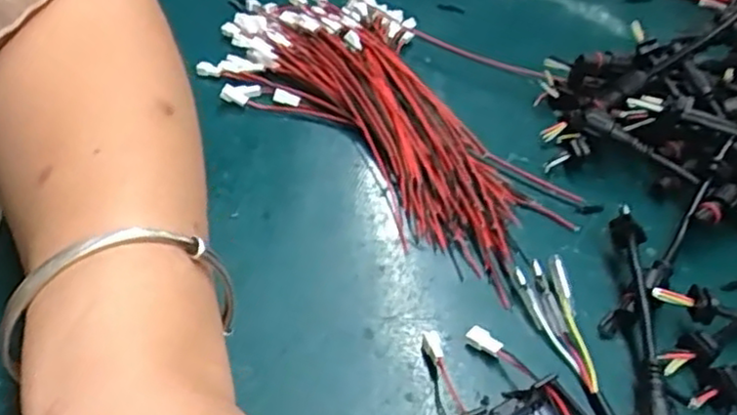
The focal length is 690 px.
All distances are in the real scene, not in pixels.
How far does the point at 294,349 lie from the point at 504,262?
9.2 cm

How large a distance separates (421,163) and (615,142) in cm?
8.9

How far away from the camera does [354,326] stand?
0.263 meters

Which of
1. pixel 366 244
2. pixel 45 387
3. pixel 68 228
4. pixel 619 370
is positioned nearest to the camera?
pixel 45 387

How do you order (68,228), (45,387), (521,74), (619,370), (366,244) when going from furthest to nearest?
(521,74)
(366,244)
(619,370)
(68,228)
(45,387)

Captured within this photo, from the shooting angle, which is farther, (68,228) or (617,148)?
(617,148)

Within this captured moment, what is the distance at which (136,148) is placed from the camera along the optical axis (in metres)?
0.217

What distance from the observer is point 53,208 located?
0.211 meters

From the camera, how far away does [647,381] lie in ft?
0.784

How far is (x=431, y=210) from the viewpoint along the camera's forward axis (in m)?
0.303

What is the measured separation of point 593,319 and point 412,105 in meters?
0.134

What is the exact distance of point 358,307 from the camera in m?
0.270

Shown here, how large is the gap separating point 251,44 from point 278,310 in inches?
6.64

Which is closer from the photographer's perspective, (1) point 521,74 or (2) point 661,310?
(2) point 661,310

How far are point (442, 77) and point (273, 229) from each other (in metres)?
0.143

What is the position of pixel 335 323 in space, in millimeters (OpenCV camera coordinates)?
(-13, 44, 264)

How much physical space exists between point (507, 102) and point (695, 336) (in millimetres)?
158

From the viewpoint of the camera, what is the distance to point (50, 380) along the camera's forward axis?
0.521ft

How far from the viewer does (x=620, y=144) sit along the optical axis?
1.043 ft

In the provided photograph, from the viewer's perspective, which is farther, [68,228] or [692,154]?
[692,154]

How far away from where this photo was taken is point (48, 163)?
0.705 feet

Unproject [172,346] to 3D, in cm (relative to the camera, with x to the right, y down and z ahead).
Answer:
(-5.0, 3.5, 17.4)

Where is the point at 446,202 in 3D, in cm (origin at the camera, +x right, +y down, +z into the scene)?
(3.4, -0.2, 30.3)
